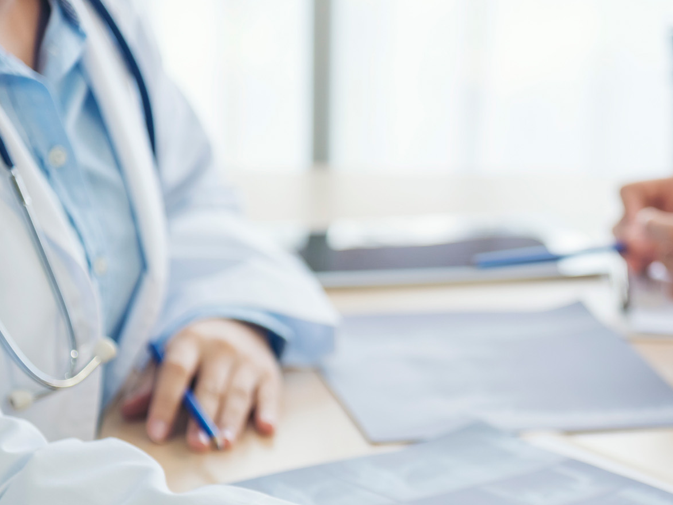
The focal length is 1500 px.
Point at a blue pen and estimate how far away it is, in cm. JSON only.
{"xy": [534, 256], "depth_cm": 127.0}
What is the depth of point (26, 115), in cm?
97.1
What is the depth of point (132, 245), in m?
1.06
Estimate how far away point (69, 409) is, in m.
0.96
